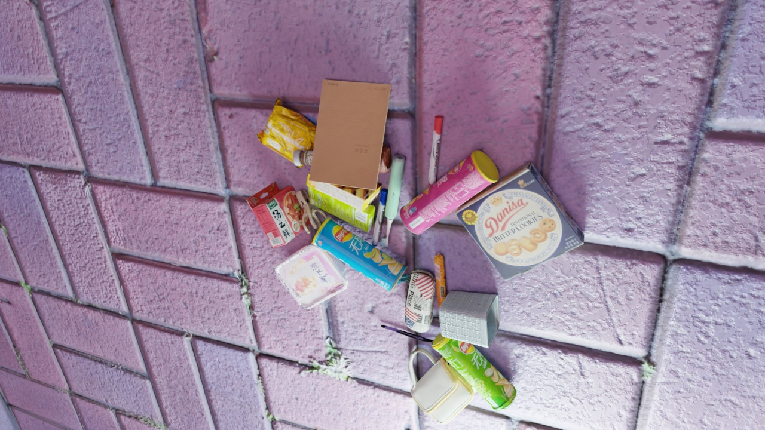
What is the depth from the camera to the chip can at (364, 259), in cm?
123.2
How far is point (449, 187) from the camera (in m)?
1.057
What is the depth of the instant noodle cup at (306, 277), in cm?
133.6
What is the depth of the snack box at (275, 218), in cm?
126.1
